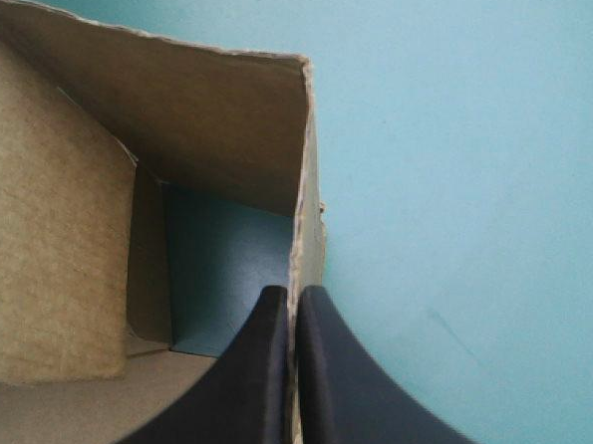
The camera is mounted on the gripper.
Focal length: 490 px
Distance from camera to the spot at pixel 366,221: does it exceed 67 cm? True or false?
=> False.
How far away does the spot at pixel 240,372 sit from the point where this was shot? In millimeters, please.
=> About 82 mm.
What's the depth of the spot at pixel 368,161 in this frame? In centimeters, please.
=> About 29.8 cm.
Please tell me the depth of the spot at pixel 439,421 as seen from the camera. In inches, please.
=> About 2.8 in.
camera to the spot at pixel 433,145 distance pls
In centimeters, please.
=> About 29.9 cm.
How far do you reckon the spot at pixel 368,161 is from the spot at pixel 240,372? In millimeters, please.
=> About 231 mm.
